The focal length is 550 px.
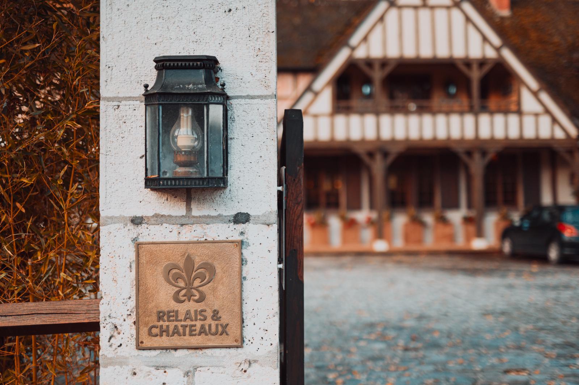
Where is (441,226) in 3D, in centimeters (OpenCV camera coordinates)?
(473, 106, 1727)

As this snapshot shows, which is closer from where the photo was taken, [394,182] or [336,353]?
[336,353]

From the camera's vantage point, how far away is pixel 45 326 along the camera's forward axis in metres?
2.28

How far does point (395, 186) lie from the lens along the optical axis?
1825cm

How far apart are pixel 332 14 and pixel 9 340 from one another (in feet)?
58.7

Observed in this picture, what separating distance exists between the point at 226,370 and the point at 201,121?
1.01m

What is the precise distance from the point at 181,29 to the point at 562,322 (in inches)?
245

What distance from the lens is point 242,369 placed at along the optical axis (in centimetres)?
226

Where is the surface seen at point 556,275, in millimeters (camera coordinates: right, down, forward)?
(5316, 1654, 11047)

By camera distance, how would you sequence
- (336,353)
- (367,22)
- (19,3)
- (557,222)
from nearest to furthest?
(19,3), (336,353), (557,222), (367,22)

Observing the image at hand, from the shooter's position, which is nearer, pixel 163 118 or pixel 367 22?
pixel 163 118

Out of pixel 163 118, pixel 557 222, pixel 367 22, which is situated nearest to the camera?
pixel 163 118

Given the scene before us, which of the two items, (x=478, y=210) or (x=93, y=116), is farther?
(x=478, y=210)

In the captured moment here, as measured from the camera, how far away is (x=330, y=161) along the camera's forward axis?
18.1 metres

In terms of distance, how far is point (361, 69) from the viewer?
17422 mm

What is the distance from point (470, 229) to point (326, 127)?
18.6 feet

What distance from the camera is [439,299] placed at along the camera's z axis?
8500 mm

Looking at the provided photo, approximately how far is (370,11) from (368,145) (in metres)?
3.75

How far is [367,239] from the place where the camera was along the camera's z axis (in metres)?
17.5

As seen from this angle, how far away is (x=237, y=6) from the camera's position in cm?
228

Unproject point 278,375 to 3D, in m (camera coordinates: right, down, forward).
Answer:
(-0.05, 0.74, 2.26)

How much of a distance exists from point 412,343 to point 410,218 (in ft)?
38.5

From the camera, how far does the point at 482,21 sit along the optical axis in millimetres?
15898
